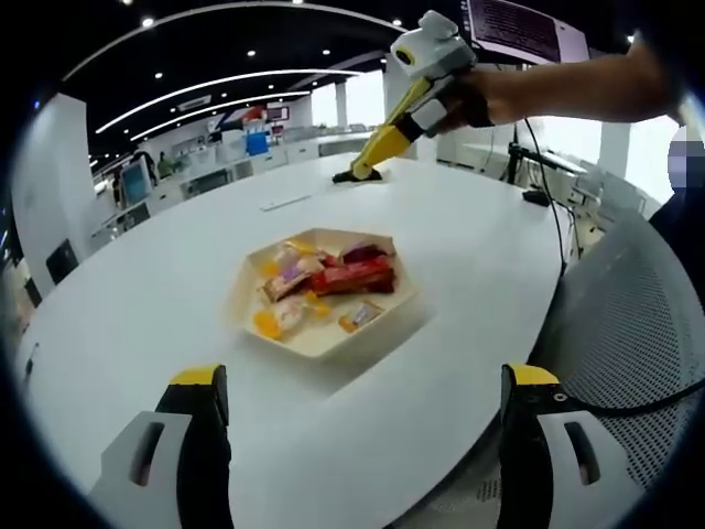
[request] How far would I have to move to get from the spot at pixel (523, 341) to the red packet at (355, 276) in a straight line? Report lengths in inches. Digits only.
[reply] 7.8
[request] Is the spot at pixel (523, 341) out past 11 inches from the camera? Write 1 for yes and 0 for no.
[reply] 0
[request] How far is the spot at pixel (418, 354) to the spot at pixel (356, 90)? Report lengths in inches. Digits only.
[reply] 255.4
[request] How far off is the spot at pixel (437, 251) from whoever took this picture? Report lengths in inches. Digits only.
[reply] 13.3
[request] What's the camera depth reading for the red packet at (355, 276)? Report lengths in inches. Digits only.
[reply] 9.7
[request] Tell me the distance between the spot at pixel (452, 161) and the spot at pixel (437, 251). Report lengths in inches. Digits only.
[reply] 182.4
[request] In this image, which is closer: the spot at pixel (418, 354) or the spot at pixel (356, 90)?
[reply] spot at pixel (418, 354)
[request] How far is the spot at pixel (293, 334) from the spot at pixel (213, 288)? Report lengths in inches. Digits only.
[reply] 7.0
